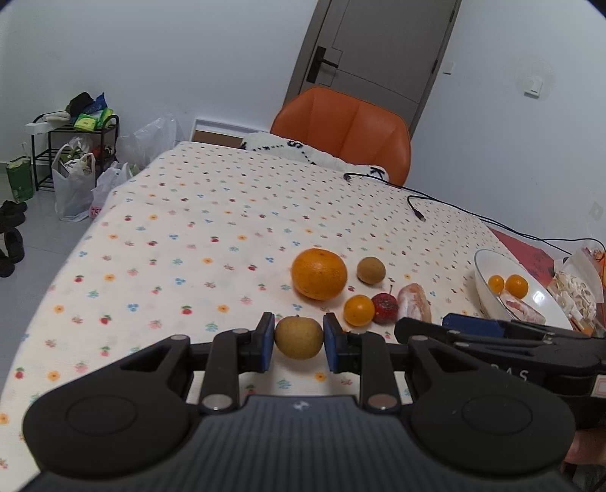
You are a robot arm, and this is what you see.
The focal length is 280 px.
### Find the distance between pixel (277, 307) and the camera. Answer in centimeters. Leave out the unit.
20.5

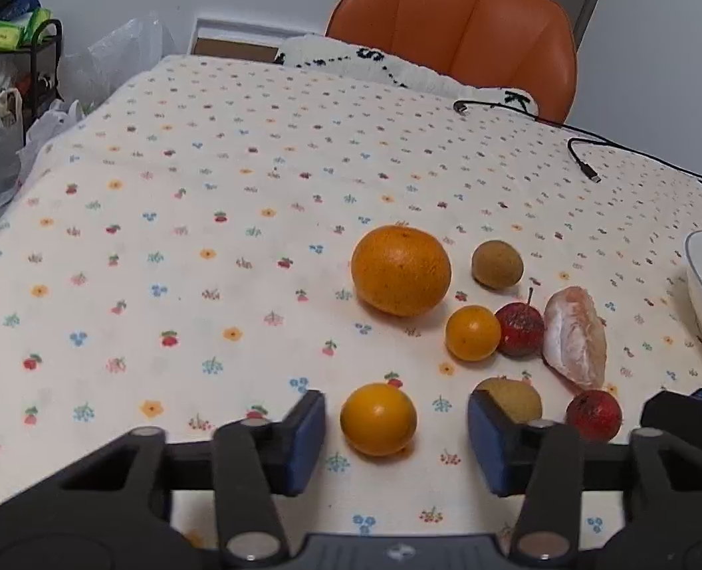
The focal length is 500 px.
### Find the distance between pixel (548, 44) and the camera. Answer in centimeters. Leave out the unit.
79.4

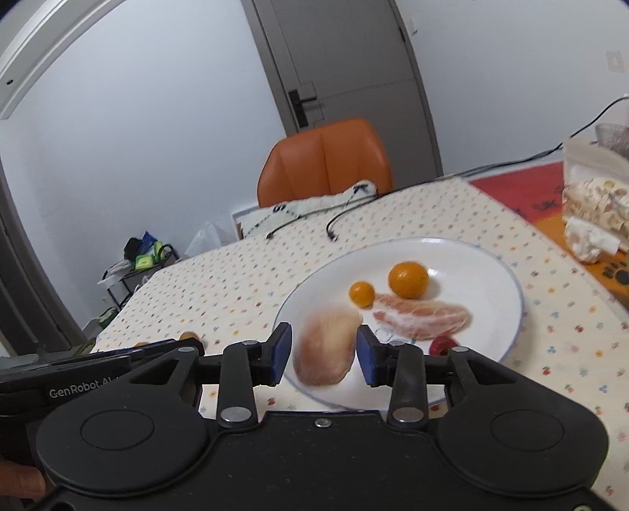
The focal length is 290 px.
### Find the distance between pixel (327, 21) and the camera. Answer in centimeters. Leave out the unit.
130.3

